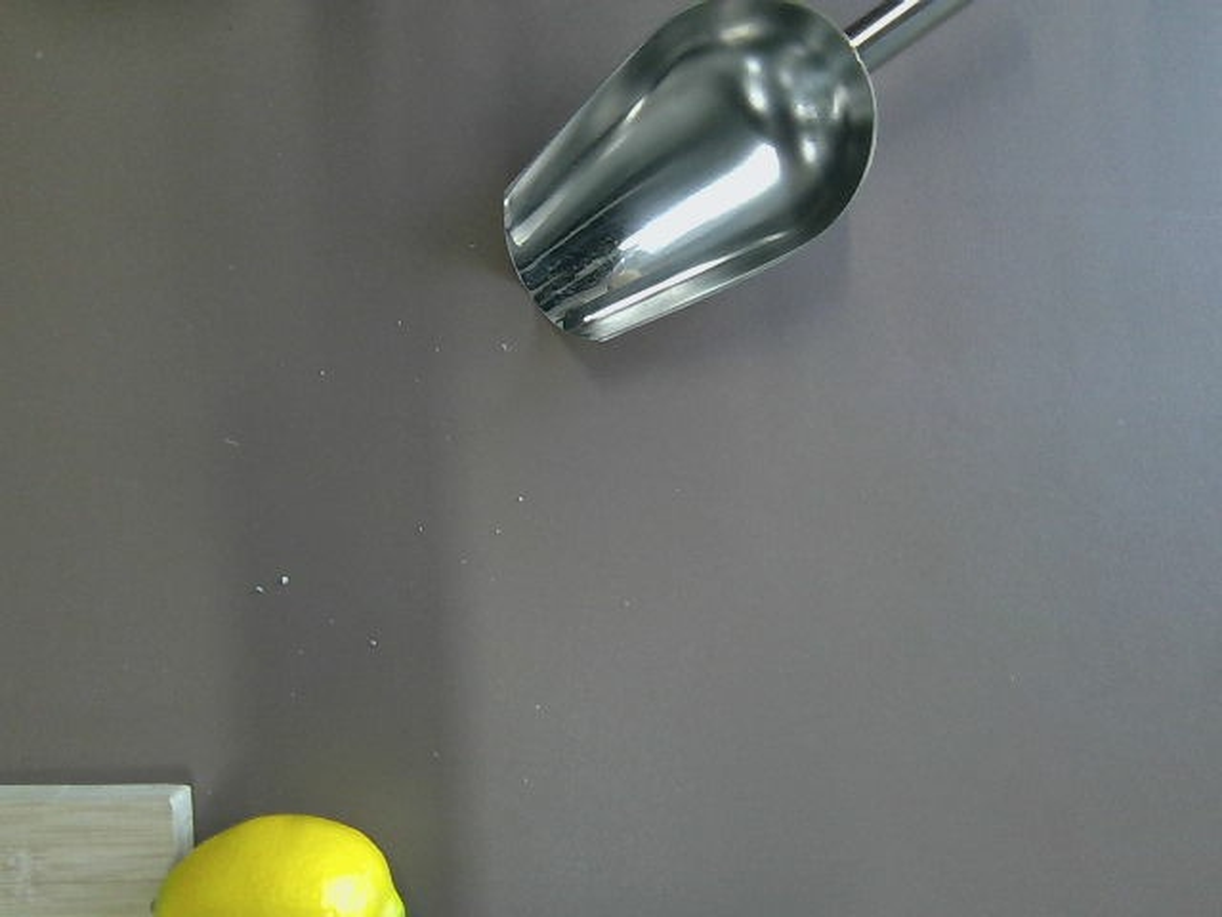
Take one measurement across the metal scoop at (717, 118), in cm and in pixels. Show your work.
Actual size ≈ 9.6 cm
Endpoints: (644, 45), (826, 228)
Apparent size = √((826 - 644)² + (228 - 45)²) = 258 px
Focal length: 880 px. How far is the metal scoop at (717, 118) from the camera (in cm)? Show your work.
Distance = focal length · actual size / apparent size = 880 · 9.6 / 258 = 32.7 cm
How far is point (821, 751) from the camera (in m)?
0.371
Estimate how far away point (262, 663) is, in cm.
36.6
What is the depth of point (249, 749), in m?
0.367
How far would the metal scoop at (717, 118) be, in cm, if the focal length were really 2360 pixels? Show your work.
Distance = focal length · actual size / apparent size = 2360 · 9.6 / 258 = 87.8 cm
